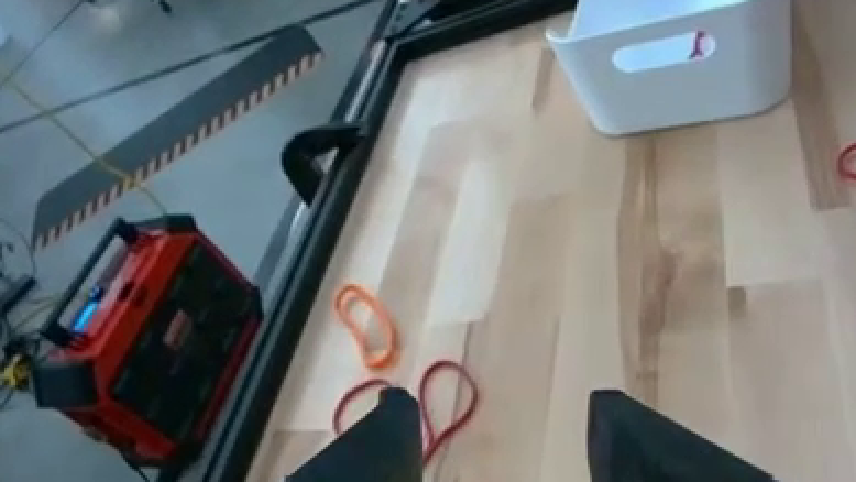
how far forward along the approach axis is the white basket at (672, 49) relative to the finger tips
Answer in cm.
around 33.7 cm
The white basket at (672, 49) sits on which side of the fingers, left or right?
right
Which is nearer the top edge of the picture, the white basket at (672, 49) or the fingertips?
the white basket at (672, 49)
